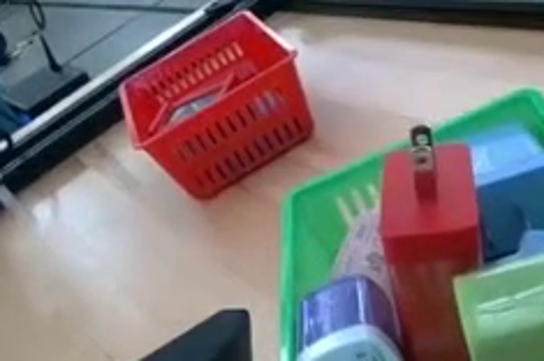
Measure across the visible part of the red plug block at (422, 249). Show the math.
Physical span ≈ 2.6 cm
Opposite edges: (385, 249), (480, 249)
Span in the image = 480 - 385 = 95 px
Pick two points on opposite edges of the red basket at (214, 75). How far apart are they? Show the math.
Physical span ≈ 10.2 cm
Opposite edges: (148, 152), (293, 61)
Span in the image = √((293 - 148)² + (152 - 61)²) = 171 px
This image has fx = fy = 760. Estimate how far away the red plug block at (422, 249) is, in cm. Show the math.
Depth = focal length · physical span / span in the image = 760 · 2.6 / 95 = 20.8 cm
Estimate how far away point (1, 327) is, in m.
0.469
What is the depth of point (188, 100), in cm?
57.3
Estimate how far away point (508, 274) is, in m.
0.192
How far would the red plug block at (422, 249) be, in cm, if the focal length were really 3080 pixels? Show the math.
Depth = focal length · physical span / span in the image = 3080 · 2.6 / 95 = 84.3 cm
